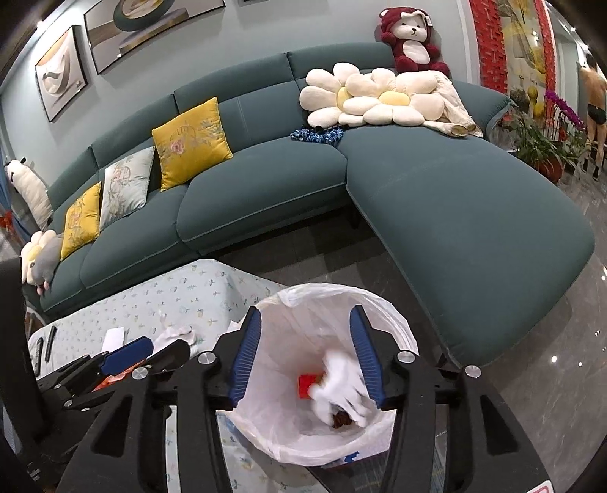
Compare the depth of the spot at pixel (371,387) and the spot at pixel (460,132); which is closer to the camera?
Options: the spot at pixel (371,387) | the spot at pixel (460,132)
the spot at pixel (371,387)
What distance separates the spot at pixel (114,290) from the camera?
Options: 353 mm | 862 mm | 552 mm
862 mm
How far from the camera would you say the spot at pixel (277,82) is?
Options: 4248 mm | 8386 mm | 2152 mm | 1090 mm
1090 mm
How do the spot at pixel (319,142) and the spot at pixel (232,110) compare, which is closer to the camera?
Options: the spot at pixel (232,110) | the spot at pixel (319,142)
the spot at pixel (319,142)
